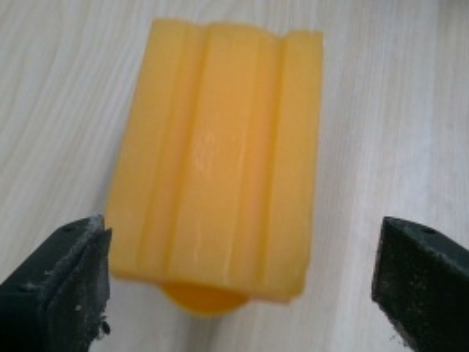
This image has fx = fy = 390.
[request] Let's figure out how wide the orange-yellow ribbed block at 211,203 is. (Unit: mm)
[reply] The real-world width of the orange-yellow ribbed block at 211,203 is close to 70 mm.
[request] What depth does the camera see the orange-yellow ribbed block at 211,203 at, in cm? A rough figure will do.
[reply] From the viewpoint of this photo, the orange-yellow ribbed block at 211,203 is 13 cm away.
